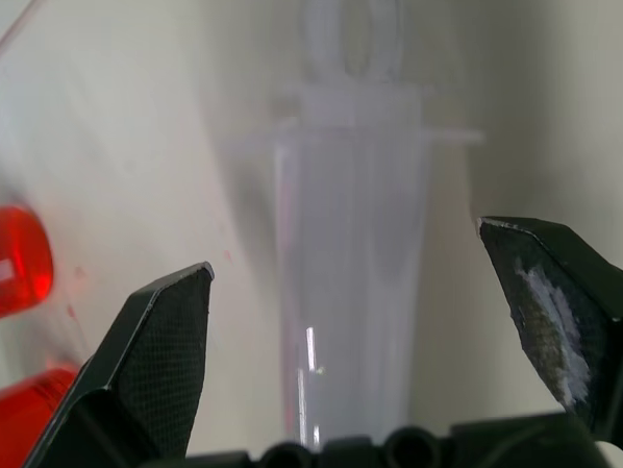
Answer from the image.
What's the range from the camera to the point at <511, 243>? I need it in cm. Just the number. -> 8.4
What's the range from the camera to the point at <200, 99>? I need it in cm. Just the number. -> 13.7
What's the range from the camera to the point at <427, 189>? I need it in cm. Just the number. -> 10.0
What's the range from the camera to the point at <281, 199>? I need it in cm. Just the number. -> 12.3
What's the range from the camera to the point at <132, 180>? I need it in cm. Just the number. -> 16.2
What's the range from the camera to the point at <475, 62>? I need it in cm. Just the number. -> 9.3
